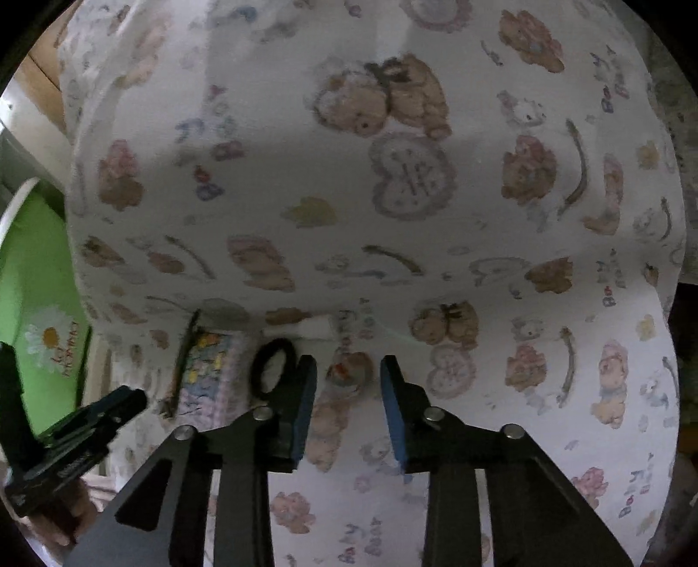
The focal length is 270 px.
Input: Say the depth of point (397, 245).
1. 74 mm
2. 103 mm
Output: 2
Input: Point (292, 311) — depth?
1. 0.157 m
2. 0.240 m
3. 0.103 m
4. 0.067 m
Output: 1
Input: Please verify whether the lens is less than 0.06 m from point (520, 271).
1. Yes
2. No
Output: 2
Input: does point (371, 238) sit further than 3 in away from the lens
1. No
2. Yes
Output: 2
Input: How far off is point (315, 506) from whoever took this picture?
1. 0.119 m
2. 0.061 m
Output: 1
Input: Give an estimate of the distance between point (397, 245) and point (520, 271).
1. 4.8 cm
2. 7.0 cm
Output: 2
